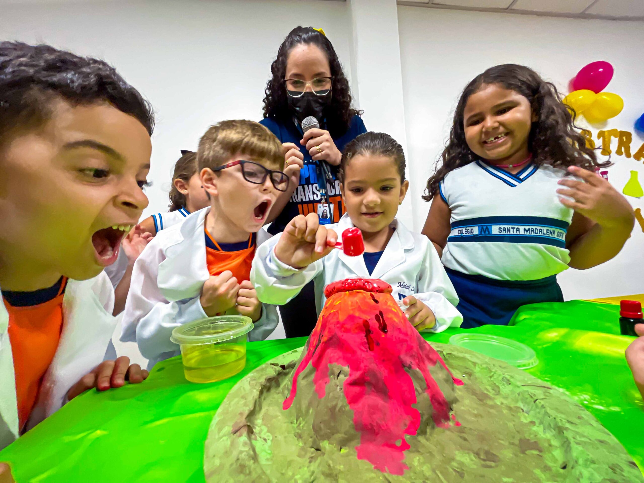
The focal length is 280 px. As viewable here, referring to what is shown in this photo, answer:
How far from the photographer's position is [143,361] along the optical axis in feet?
3.32

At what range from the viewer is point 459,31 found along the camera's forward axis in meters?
1.67

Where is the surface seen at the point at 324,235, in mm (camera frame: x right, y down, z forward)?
(6, -13, 604)

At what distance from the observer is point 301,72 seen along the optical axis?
0.87 m

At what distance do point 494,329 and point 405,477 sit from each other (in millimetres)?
620

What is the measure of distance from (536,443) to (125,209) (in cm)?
60

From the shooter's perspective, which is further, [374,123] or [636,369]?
[374,123]

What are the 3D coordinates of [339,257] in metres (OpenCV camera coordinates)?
(0.05, 0.05, 0.85)

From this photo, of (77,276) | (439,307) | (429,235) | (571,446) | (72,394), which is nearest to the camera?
(571,446)

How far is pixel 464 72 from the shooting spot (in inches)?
65.4

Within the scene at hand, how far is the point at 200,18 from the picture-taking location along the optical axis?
129 cm

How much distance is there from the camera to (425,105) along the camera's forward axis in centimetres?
168

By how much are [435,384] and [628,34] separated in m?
2.40

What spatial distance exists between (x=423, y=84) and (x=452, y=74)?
0.18 metres

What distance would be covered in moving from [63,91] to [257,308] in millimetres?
596

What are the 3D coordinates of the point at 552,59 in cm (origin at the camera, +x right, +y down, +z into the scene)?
(140, -111, 171)

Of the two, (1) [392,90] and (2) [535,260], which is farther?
(1) [392,90]

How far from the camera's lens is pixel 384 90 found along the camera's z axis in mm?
1563

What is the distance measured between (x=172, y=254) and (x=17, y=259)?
37cm

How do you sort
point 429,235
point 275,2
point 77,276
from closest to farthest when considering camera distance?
point 77,276 → point 429,235 → point 275,2

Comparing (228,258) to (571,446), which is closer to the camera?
(571,446)

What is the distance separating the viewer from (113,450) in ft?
1.27

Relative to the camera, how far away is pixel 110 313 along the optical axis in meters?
0.64
